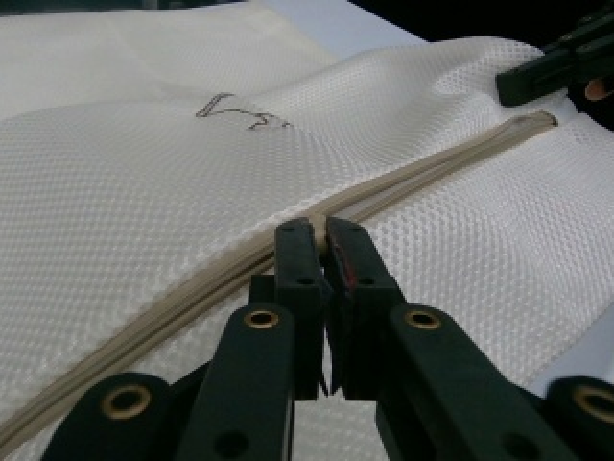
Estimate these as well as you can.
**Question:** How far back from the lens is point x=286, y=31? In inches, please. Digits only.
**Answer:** 18.3

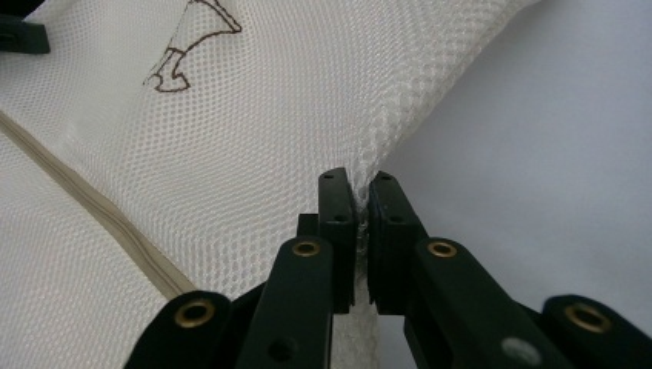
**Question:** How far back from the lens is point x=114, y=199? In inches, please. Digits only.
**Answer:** 8.1

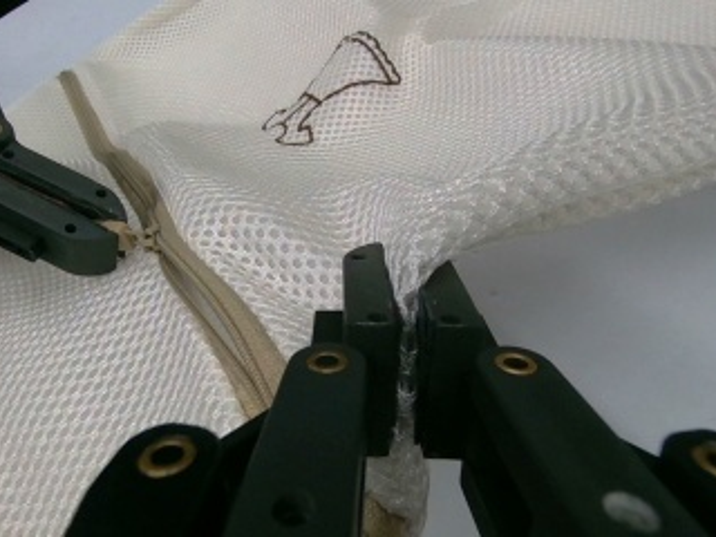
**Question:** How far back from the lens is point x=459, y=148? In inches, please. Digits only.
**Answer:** 8.4

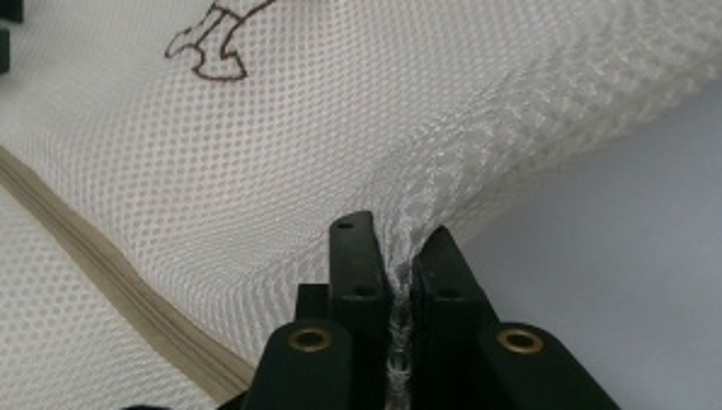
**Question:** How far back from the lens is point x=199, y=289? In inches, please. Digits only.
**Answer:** 7.6

